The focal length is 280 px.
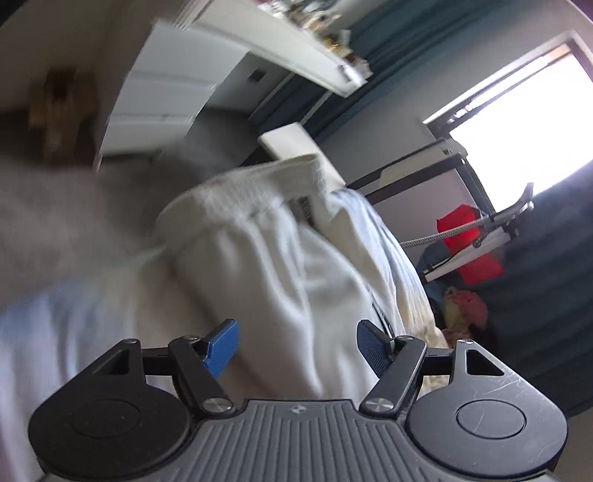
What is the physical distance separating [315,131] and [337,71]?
574 millimetres

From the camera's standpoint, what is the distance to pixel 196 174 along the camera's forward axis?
49.21 inches

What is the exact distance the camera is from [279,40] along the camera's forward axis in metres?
0.793

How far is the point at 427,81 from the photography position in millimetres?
1379

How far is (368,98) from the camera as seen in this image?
1529mm

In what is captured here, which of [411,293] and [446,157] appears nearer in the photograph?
[411,293]

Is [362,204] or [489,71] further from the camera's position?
[489,71]

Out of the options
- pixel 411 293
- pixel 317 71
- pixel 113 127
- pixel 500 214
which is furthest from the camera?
pixel 317 71

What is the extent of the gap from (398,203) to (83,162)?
67.56 inches

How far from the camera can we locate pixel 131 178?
97.7 cm

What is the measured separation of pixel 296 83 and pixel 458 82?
107.9cm

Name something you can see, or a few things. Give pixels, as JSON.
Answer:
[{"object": "cream-white garment", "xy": [267, 260]}, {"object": "pale bed sheet", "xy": [56, 334]}]

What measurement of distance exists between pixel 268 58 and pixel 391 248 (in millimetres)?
865

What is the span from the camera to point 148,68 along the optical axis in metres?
0.599

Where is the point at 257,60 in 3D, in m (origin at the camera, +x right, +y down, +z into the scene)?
(-0.243, -1.173, 1.320)

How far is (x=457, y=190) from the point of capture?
57.54 inches

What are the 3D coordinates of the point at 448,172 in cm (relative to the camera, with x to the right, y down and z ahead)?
(91.5, -53.1, 147.1)

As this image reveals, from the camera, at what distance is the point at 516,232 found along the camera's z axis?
82.6cm
